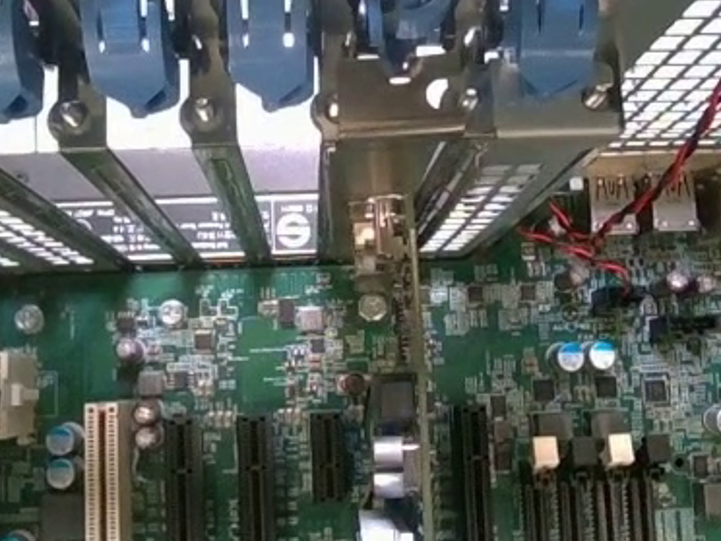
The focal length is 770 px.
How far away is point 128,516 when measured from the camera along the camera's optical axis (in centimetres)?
20.7

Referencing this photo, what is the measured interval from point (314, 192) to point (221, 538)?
0.370 ft

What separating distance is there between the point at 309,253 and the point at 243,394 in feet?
0.15

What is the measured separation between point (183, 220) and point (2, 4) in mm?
71

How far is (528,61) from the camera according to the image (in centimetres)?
11.2

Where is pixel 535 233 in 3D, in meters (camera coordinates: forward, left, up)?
(0.224, -0.051, 0.010)

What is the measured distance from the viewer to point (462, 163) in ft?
0.45

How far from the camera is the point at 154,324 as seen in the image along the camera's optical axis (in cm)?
22.2

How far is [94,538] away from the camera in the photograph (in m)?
0.20

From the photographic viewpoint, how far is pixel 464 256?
230 millimetres

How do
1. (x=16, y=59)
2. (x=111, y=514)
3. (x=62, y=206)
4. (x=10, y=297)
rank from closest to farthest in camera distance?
(x=16, y=59), (x=62, y=206), (x=111, y=514), (x=10, y=297)

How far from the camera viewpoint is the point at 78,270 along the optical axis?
8.67 inches

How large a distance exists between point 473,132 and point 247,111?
36 mm

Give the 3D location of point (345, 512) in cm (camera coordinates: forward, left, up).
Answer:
(21.6, 0.4, -7.0)

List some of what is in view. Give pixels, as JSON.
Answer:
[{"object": "gpu", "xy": [396, 452]}]

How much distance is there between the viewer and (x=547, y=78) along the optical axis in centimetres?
11.4

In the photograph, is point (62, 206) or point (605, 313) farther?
point (605, 313)

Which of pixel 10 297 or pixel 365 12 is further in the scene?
pixel 10 297
